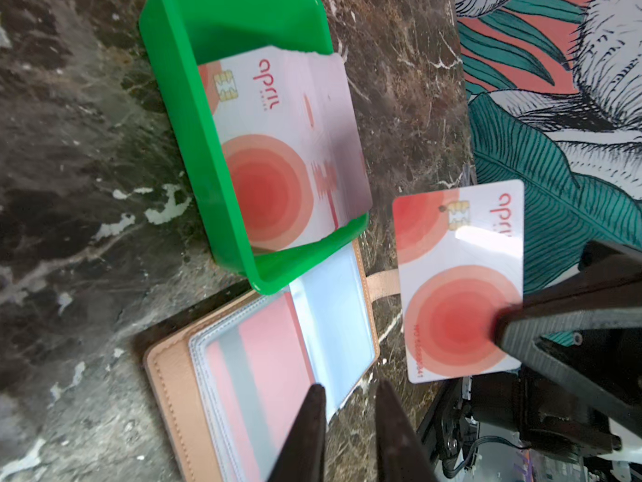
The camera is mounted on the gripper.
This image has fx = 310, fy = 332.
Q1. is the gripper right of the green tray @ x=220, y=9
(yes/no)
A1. yes

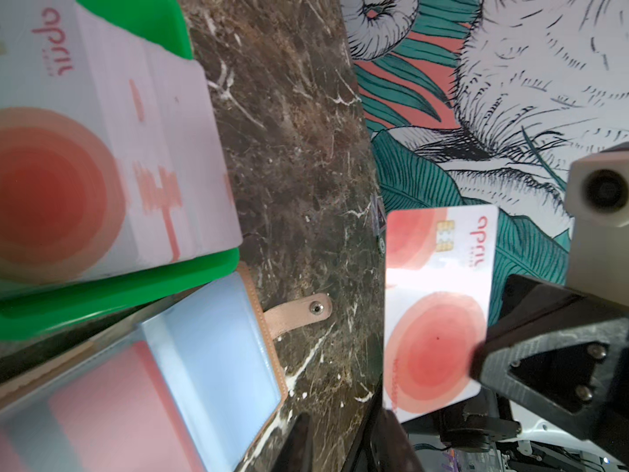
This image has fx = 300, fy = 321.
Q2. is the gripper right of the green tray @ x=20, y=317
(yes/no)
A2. yes

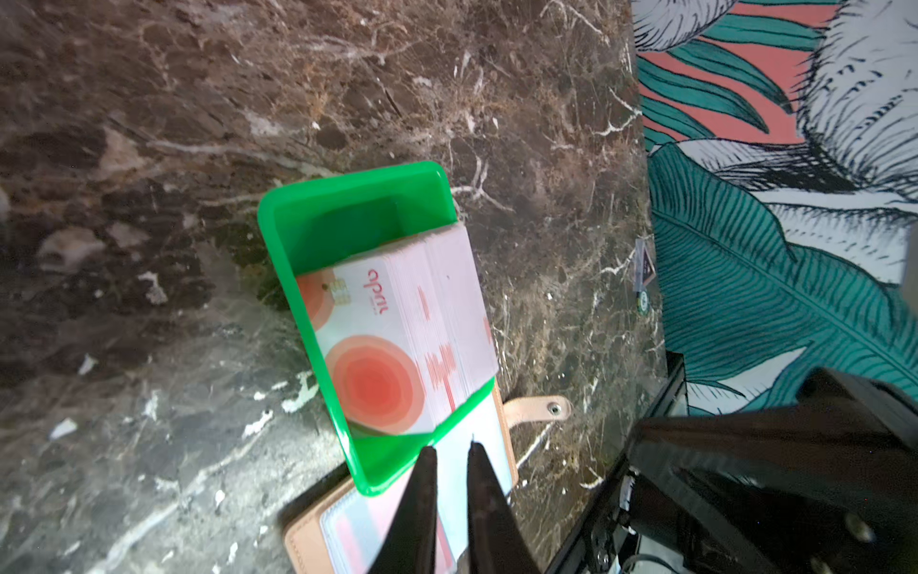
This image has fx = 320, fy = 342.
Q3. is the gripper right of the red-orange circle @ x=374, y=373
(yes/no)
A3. yes

